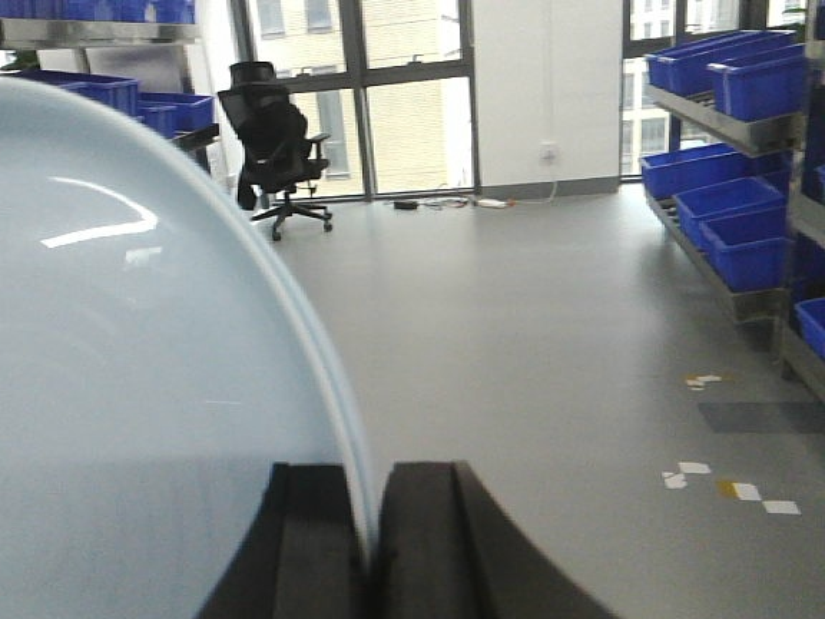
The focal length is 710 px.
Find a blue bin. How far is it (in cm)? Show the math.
Location: (746, 194)
Opposite edges: (682, 227), (766, 180)
Span in the image = sqrt((766 - 682)^2 + (227 - 180)^2) = 96 px
True span ≈ 38.9 cm
Depth = focal length * true span / span in the image = 710 * 38.9 / 96 = 287.7 cm
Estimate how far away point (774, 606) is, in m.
1.368
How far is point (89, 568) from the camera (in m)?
0.149
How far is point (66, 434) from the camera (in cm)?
14.9
